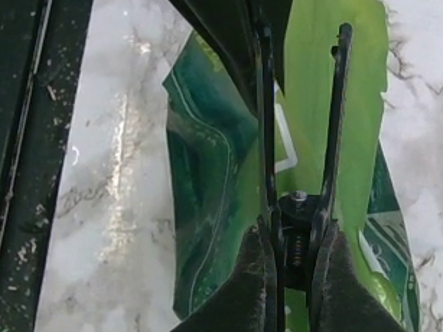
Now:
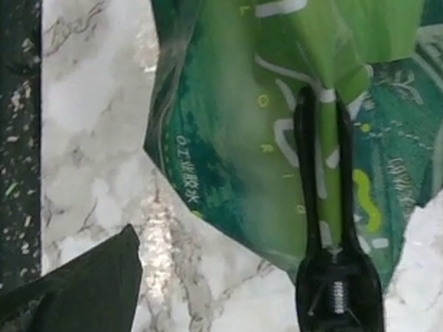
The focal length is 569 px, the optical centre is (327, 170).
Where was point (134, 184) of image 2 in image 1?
[119, 330]
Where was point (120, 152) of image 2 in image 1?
[110, 300]
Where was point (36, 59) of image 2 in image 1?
[46, 221]
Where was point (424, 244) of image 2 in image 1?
out of view
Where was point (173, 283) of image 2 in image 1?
out of view
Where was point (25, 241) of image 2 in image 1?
out of view
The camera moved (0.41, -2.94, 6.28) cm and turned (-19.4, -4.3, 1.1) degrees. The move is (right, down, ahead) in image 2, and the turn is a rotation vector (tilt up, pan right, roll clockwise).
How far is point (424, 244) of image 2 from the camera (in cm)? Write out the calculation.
In image 1: out of view, so can't triangulate
Estimated depth ~ 31.6 cm
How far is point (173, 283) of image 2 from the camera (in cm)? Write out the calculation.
In image 1: out of view, so can't triangulate
Estimated depth ~ 31.2 cm
